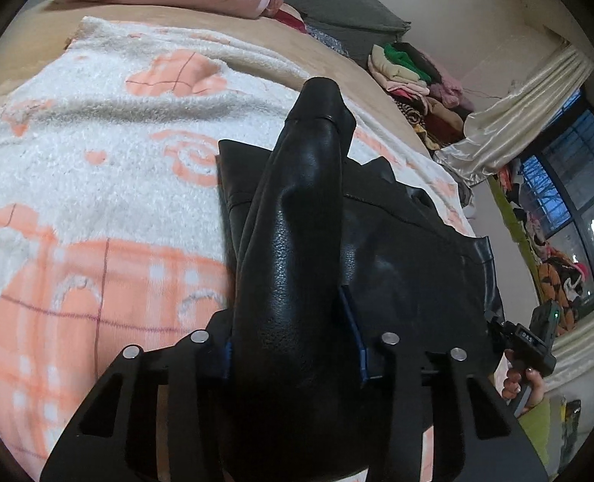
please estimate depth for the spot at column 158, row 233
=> Approx. 0.114 m
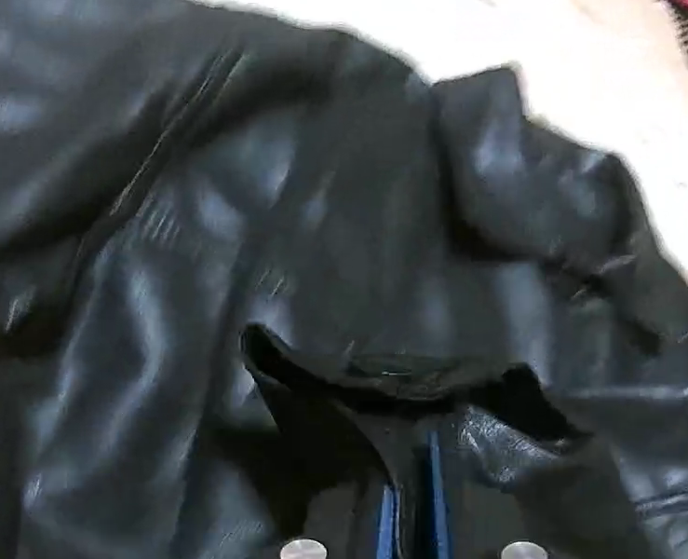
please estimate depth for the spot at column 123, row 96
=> Approx. 0.179 m
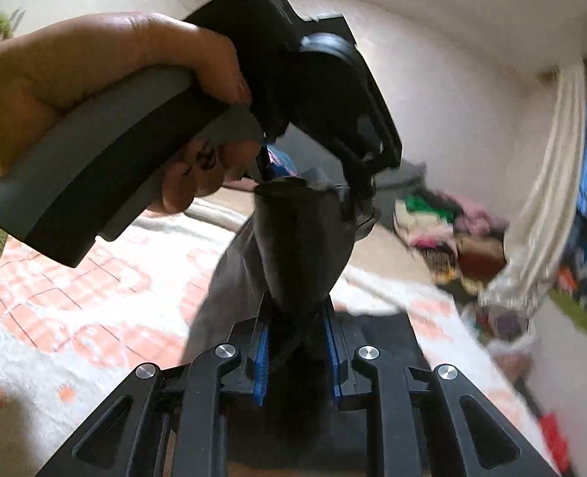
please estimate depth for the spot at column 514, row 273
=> Approx. 1.285 m
